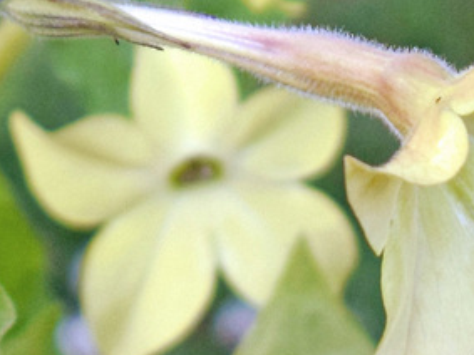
[request] Before I do anything, I need to know how wide the open flower with five petals seen at x=188, y=196 is.
Options: 3.8 centimeters | 6.1 centimeters
[reply] 3.8 centimeters
[request] From the camera's point of view, which is nearer: the open flower with five petals seen at x=188, y=196 or the yellow flower petal seen at x=432, y=303?
Options: the yellow flower petal | the open flower with five petals
[reply] the yellow flower petal
